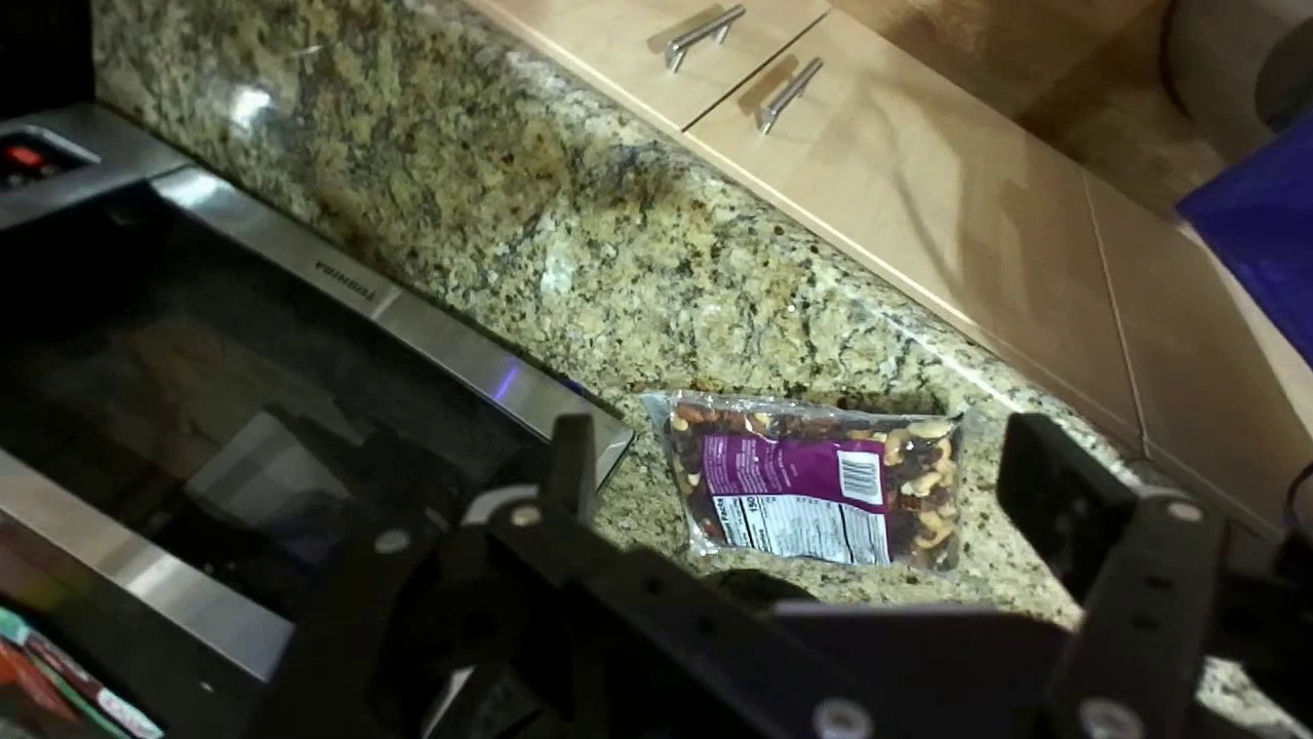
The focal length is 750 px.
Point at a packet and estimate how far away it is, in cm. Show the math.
Position in the image: (795, 488)
Opposite edges: (674, 470), (956, 494)
Span in the image = sqrt((956 - 674)^2 + (494 - 470)^2) = 283 px
True span ≈ 18.7 cm
Distance from the camera = focal length * true span / span in the image = 750 * 18.7 / 283 = 49.6 cm
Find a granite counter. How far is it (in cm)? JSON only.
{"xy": [617, 227], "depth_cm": 48.5}
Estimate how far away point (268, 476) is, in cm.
44.8
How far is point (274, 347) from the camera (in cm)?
50.7
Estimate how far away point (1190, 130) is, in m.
1.08
